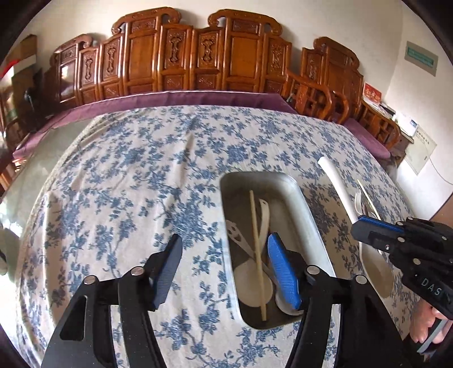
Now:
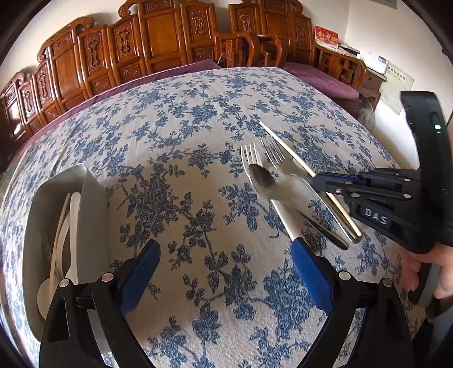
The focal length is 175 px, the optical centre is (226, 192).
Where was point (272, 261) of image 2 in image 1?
[370, 252]
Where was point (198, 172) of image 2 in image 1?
[334, 201]
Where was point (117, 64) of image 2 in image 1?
[195, 70]
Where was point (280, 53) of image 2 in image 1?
[346, 112]
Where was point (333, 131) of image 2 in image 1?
[383, 190]
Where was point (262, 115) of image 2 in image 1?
[350, 171]
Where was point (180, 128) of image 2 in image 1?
[313, 167]
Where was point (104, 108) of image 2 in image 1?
[221, 116]
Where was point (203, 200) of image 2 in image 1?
[341, 218]
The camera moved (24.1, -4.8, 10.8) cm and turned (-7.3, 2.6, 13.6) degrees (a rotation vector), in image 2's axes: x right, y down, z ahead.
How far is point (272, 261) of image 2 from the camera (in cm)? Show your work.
Match in image 1: (370, 252)
Lens distortion: too large to triangulate
Depth ≈ 15.1 cm
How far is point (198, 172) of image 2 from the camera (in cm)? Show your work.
Match in image 1: (334, 201)
Lens distortion: too large to triangulate
Depth ≈ 21.3 cm
